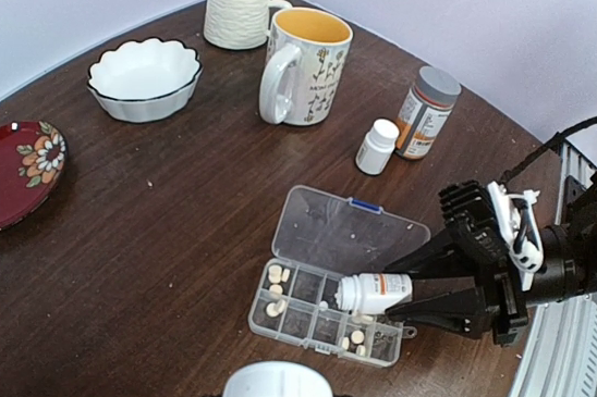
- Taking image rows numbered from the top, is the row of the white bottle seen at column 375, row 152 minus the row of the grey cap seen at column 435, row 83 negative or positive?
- Positive
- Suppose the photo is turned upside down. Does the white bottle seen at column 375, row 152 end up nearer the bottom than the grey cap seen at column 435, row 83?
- No
